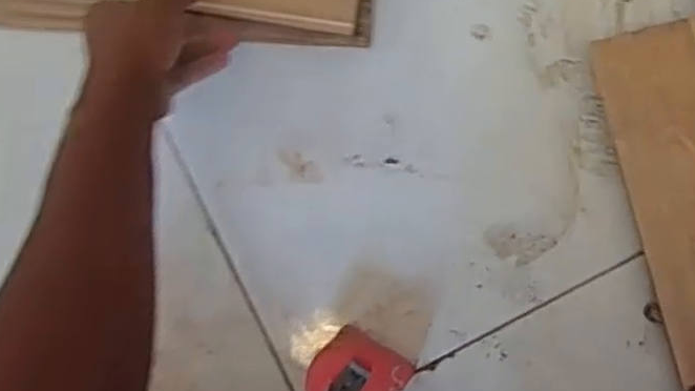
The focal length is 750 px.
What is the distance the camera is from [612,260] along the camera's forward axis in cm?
63.2

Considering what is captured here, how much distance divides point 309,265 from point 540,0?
0.313 m

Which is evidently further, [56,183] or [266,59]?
[266,59]

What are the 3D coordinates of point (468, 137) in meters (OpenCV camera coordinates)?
(0.108, -0.052, 0.658)

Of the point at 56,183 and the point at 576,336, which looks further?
the point at 576,336

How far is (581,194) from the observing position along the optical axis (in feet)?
2.097

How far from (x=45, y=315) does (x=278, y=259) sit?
231 millimetres

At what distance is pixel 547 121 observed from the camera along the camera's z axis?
64.9 centimetres

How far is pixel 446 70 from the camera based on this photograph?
2.189 ft

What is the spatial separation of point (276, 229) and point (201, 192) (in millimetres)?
69

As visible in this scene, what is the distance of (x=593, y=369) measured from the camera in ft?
2.071

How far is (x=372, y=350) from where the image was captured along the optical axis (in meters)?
0.627

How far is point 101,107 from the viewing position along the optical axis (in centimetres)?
52.8

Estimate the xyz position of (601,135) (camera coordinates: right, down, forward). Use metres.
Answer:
(0.226, -0.054, 0.642)

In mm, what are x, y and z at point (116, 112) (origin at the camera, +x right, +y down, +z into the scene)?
(-145, -54, 532)

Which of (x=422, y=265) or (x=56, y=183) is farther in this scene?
(x=422, y=265)

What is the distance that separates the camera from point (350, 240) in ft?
2.184

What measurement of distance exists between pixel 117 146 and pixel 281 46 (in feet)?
0.633

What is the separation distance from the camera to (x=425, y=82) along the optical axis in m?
0.669

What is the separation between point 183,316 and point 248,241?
8.0cm

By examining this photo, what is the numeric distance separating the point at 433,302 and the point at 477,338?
50 mm
